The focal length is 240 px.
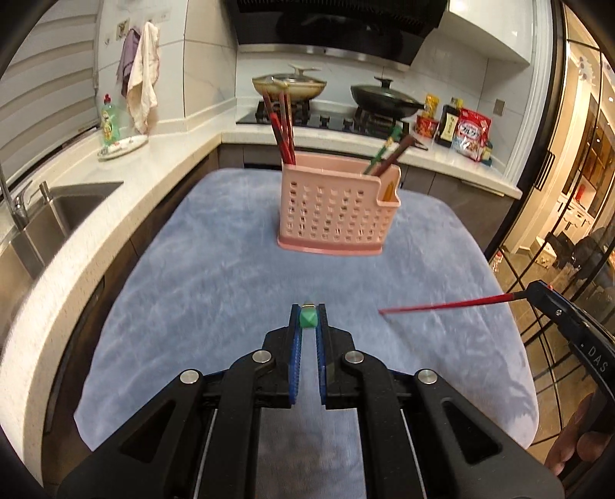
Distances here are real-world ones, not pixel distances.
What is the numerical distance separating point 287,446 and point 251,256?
0.922 feet

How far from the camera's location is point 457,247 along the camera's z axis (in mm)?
461

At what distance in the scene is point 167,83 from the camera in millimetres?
560

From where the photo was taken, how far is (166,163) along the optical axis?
49.0 cm

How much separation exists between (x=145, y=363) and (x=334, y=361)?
0.27 m

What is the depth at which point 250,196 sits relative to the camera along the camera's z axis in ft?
1.65

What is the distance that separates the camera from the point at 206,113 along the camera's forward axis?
800 mm

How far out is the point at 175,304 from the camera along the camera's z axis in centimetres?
28.4

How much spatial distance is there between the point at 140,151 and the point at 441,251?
2.869 feet

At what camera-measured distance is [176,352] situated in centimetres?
23.6

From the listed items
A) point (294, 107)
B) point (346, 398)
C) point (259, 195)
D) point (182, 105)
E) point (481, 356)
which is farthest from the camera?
point (294, 107)

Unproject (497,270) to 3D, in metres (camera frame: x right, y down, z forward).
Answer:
(1.221, 0.137, 1.162)

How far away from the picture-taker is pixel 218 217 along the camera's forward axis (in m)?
0.44

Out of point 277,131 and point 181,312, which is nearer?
point 277,131

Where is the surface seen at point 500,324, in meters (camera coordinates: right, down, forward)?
(0.355, 0.139, 0.314)

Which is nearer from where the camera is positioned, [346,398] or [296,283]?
[346,398]

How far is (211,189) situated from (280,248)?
10.06 inches

